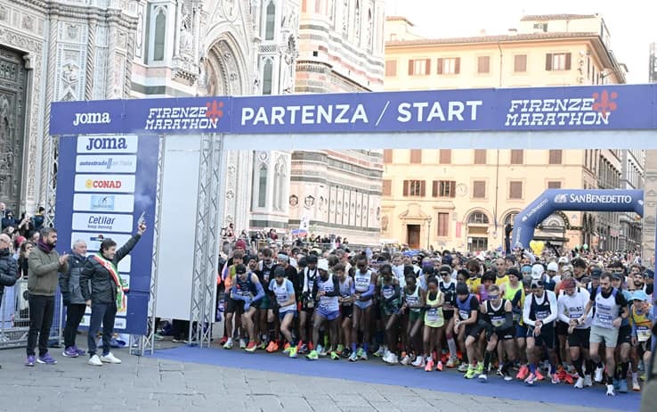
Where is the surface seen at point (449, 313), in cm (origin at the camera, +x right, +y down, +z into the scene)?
(187, 167, 1345)

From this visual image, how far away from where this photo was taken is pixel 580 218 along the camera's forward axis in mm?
60562

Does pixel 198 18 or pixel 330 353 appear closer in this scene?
pixel 330 353

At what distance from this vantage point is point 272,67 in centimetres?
3350

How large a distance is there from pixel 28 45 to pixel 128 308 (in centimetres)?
1070

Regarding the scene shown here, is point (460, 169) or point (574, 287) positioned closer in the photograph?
point (574, 287)

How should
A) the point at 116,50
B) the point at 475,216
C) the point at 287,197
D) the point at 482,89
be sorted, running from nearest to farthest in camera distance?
the point at 482,89
the point at 116,50
the point at 287,197
the point at 475,216

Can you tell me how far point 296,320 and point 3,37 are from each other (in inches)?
427

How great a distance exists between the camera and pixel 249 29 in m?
32.8

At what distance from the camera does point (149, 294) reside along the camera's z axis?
13320mm

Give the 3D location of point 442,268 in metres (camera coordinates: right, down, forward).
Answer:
(1.77, 0.98, 13.52)

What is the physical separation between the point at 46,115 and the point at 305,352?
11.0 m

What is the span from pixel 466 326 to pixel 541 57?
52.7 m

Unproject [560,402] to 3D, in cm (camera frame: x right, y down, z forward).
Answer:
(296, 251, 1107)

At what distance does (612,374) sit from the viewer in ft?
38.4

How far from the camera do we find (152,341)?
13.4m

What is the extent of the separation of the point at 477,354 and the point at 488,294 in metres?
0.90

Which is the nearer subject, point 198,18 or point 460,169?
point 198,18

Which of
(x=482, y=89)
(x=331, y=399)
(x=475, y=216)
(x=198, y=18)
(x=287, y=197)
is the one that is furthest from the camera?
(x=475, y=216)

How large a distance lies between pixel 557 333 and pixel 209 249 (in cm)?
572

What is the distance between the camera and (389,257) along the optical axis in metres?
16.6

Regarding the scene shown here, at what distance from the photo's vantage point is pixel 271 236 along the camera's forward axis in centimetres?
3008

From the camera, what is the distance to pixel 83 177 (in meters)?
14.1
